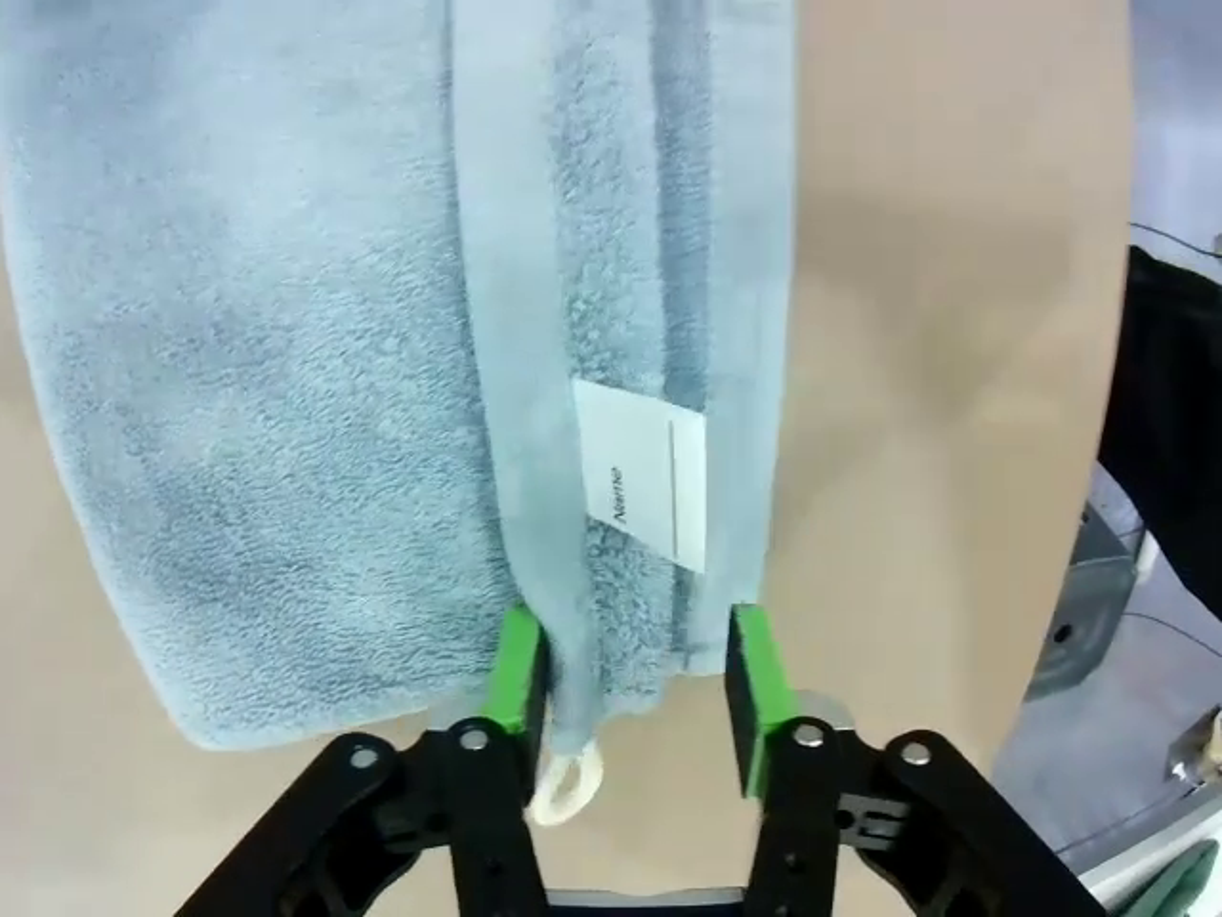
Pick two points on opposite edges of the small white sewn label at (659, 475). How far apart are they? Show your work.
Actual size ≈ 2.4 cm
Edge pixels: (583, 475), (705, 475)
Size in the image = 705 - 583 = 122 px
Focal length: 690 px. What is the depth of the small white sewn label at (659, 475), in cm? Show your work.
Distance from the camera = focal length · actual size / size in the image = 690 · 2.4 / 122 = 13.6 cm
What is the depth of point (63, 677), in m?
0.17
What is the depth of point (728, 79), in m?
0.12
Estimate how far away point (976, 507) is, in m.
0.17
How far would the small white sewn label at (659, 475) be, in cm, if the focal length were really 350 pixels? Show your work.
Distance from the camera = focal length · actual size / size in the image = 350 · 2.4 / 122 = 6.9 cm
